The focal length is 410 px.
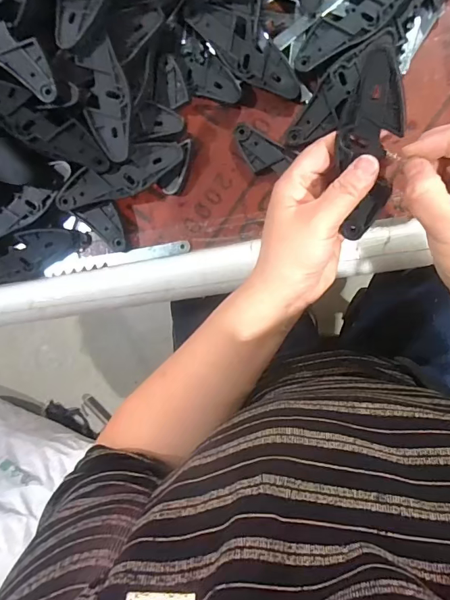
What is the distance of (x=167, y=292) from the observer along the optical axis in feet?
1.31

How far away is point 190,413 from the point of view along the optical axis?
318 millimetres

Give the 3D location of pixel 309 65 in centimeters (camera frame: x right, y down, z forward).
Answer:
(7.7, -21.3, 35.7)

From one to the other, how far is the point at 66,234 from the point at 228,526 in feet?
1.04

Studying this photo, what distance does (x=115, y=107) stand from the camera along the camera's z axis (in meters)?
0.35

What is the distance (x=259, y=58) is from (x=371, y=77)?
6.60 inches

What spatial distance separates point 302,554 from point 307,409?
7.3 cm

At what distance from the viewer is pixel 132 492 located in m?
0.27

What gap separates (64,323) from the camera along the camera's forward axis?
1.19 m

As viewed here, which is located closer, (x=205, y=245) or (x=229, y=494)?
(x=229, y=494)

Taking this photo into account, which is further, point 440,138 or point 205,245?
point 205,245

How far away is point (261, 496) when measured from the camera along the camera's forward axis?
0.674ft

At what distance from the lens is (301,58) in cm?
35.9

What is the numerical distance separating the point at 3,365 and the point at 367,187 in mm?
1207

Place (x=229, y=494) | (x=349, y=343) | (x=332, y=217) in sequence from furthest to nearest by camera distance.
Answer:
(x=349, y=343) > (x=332, y=217) > (x=229, y=494)

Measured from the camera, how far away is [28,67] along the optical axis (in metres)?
0.34

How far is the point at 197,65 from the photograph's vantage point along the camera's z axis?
0.39 meters

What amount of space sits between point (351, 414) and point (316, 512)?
0.189ft

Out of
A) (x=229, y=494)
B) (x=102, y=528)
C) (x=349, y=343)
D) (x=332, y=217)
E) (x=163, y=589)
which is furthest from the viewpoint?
(x=349, y=343)

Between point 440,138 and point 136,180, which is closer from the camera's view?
point 440,138

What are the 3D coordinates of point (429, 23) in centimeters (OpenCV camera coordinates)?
(18.6, -25.2, 34.9)

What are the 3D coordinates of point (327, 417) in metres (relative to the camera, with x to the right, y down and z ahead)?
(0.060, 0.067, 0.242)

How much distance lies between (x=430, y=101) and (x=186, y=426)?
1.160ft
